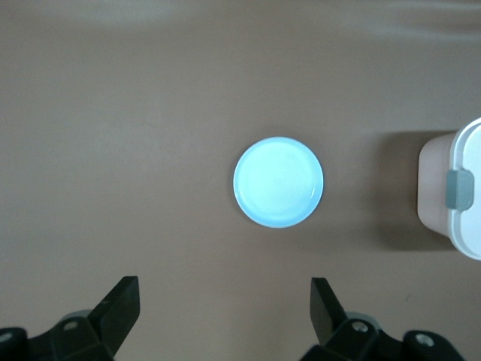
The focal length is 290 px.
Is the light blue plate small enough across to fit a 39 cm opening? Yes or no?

yes

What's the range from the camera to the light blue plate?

61.4 cm

